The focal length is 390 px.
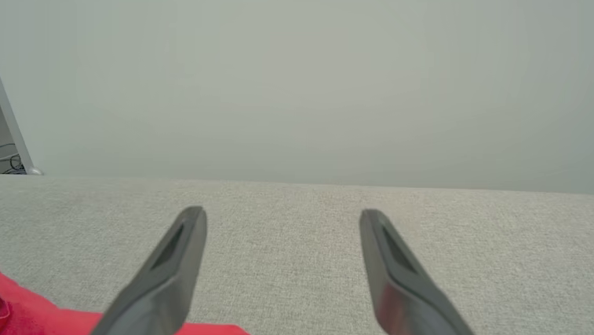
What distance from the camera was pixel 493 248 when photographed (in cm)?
34.4

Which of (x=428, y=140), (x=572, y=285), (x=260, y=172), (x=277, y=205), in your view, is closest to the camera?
(x=572, y=285)

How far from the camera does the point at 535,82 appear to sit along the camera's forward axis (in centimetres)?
60.5

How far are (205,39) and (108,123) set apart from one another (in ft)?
0.90

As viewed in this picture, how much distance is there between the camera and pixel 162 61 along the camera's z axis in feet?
2.20

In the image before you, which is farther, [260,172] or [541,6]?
[260,172]

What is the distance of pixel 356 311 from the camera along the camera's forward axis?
27.5cm

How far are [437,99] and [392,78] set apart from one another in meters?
0.08

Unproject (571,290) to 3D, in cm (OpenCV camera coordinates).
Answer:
(20.7, 9.3, 29.8)

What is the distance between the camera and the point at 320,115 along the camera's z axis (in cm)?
67.2

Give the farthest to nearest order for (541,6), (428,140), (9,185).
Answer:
(428,140) → (541,6) → (9,185)

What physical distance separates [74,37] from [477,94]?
0.70 metres

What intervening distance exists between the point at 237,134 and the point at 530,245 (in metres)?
0.50

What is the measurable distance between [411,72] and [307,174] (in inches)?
9.74

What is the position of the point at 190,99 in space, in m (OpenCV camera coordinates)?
(-0.195, -0.123, 0.695)

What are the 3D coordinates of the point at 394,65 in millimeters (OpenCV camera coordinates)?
(150, -158, 621)

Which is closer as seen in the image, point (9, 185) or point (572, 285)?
point (572, 285)

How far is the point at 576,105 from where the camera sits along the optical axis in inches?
24.06

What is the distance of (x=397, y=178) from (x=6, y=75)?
788mm

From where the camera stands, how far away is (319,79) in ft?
2.12

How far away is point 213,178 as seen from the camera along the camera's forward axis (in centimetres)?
75.7

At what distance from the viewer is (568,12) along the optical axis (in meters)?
0.56

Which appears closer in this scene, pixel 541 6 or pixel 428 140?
pixel 541 6
